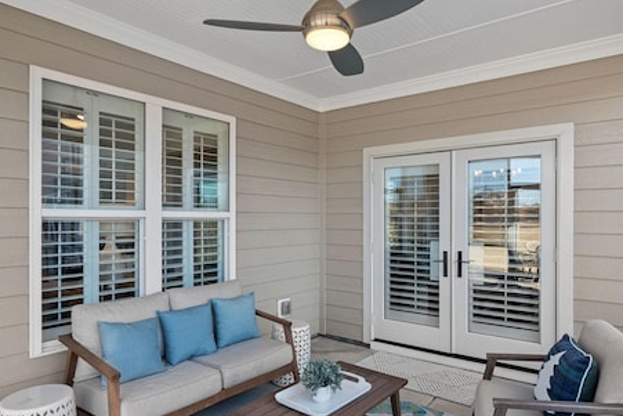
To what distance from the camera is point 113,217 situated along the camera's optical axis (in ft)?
10.9

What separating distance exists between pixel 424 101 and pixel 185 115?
2.40 m

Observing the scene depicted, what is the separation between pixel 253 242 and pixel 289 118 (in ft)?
4.87

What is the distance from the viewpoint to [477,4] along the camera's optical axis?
2875 millimetres

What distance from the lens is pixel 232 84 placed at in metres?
4.22

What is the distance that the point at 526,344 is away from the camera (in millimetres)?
3794

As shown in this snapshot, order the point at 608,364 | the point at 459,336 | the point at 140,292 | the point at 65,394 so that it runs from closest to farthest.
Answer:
the point at 608,364
the point at 65,394
the point at 140,292
the point at 459,336

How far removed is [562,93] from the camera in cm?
358

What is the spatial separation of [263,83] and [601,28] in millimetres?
3037

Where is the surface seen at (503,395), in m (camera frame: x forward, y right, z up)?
(2.41, 1.11, -1.09)

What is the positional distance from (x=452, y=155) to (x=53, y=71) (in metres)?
3.45

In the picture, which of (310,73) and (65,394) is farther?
(310,73)

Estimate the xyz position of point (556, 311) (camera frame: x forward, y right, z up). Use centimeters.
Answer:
(362, 214, -90)

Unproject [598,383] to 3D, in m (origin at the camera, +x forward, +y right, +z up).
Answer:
(2.08, 1.45, -0.89)

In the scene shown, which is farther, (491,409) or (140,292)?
(140,292)

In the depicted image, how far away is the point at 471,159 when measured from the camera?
4.12 metres

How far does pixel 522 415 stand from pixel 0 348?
3116mm

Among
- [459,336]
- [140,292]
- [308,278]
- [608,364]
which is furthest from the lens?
[308,278]

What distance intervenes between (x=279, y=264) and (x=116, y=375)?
2.42 m

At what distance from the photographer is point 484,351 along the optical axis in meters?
4.05

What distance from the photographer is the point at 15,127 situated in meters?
2.82

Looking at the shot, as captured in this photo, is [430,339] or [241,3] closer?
[241,3]

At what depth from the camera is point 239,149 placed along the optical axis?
4.27m
